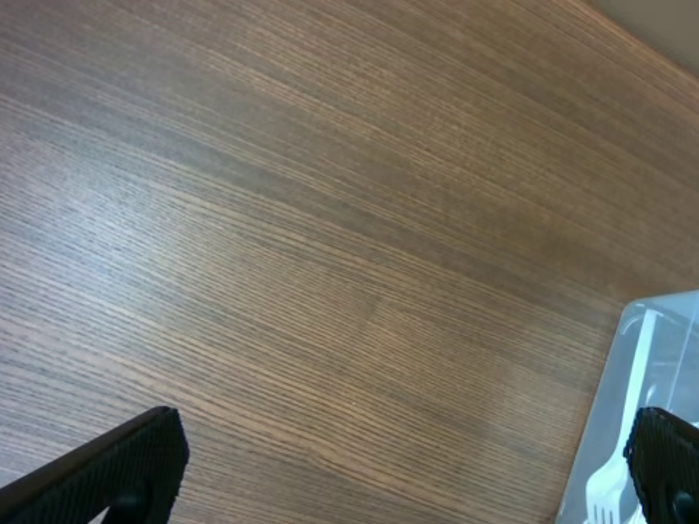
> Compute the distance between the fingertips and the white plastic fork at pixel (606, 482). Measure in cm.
~27.5 cm
